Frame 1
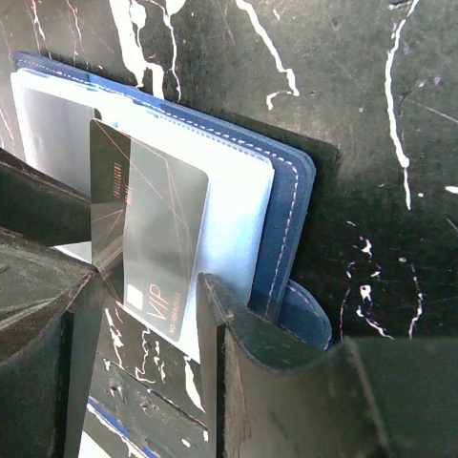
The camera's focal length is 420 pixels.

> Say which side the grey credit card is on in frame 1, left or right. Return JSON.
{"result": "left"}
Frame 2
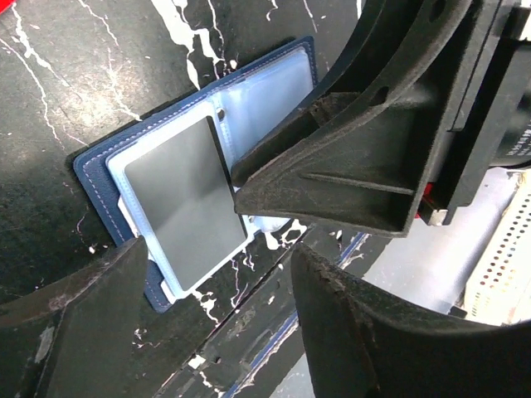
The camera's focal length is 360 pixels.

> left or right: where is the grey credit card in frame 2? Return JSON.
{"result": "left"}
